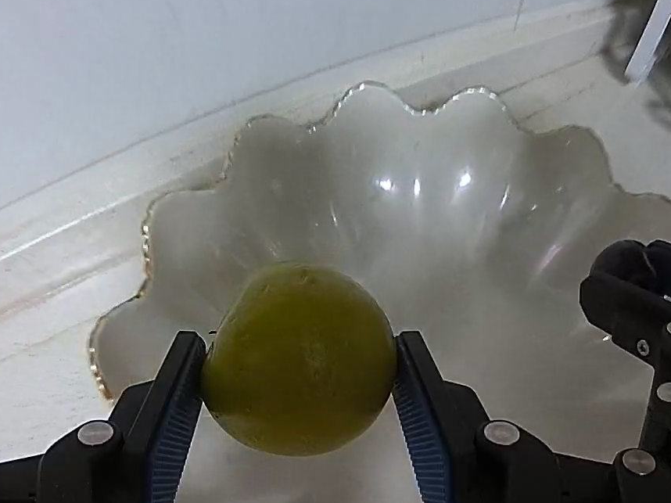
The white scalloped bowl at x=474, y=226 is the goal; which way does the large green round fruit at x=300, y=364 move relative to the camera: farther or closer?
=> farther
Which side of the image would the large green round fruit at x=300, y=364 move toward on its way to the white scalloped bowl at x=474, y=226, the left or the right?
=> right
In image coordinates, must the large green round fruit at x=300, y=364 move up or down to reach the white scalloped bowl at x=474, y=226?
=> up
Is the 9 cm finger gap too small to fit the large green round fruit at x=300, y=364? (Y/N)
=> N
